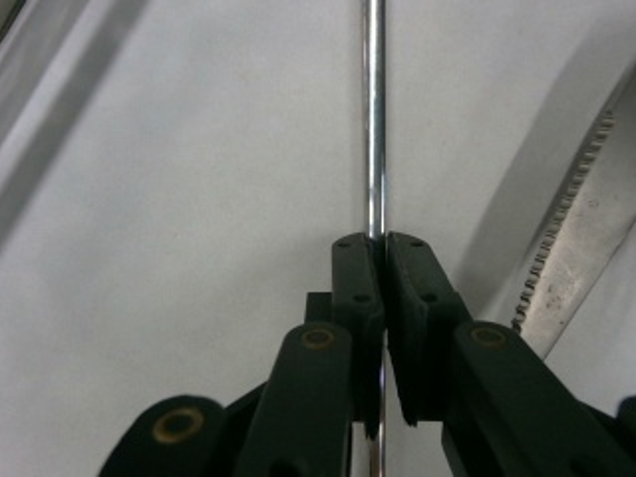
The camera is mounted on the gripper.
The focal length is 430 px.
Camera distance of the spot at pixel 20,328?
Maybe 11.1 cm.

What's the depth of the spot at pixel 181,48 in this frame?
Approximately 11.2 cm.

Guess how far the spot at pixel 535,195 is from the lens.
Approximately 11.0 cm.

What distance is the spot at pixel 366,219 from the camera at?
Roughly 11.0 cm from the viewpoint.

I need to know: is the spot at pixel 181,322 over 5 cm from the camera? Write 1 for yes and 0 for no.
1

Between the spot at pixel 181,322 and the spot at pixel 301,295, what's the distance?
About 3.1 cm apart.

please estimate depth for the spot at pixel 301,295
Its depth is about 11.1 cm.

